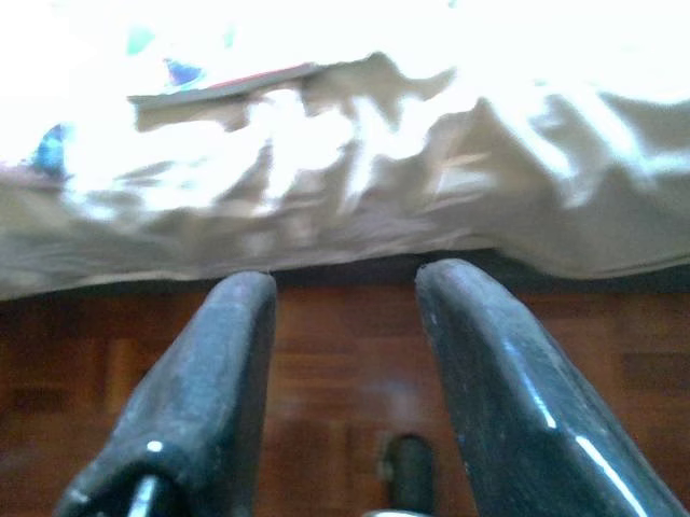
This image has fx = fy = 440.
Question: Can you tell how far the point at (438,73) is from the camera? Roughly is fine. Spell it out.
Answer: Twenty-nine centimetres.

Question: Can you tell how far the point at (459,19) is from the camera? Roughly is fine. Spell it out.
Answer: Twenty-nine centimetres.

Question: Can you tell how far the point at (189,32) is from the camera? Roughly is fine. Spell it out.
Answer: Thirty-two centimetres.

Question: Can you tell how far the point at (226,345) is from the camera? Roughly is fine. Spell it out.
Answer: Six centimetres.

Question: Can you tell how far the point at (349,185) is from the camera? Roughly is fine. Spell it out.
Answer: Thirty-two centimetres.

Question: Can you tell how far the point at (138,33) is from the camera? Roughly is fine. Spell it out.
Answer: Thirty-three centimetres.

